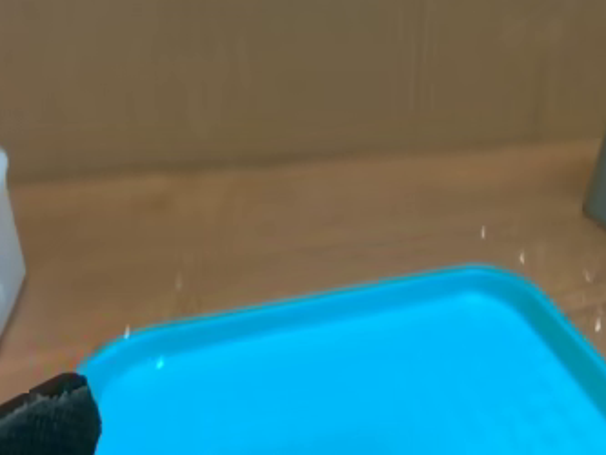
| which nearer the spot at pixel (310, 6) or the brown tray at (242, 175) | Can't see any brown tray |
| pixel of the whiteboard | No whiteboard visible |
